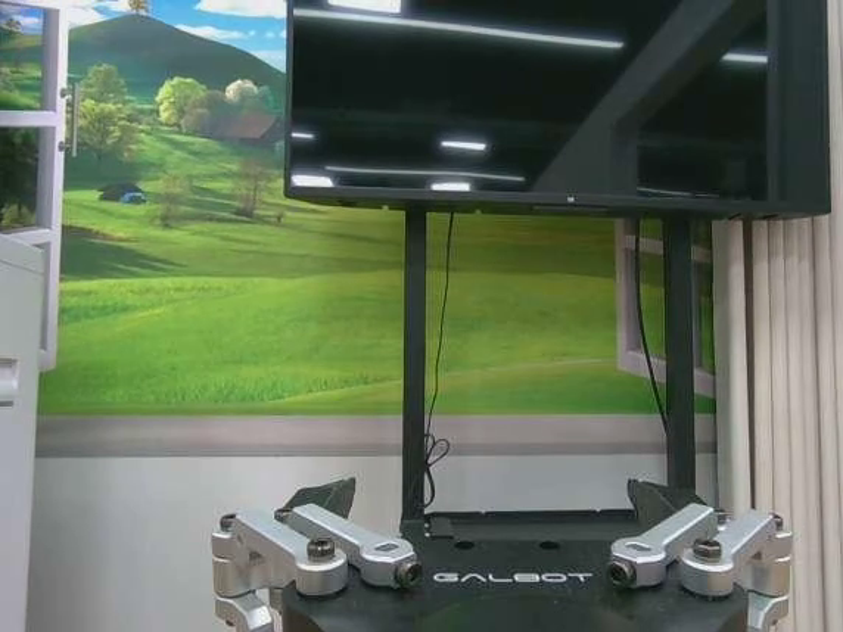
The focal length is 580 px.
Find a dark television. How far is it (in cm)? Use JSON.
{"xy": [516, 106], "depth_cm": 97.9}
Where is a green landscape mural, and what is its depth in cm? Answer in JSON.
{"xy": [221, 295], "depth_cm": 118.8}
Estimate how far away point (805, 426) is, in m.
1.096
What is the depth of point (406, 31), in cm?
96.5
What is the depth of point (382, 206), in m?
1.003
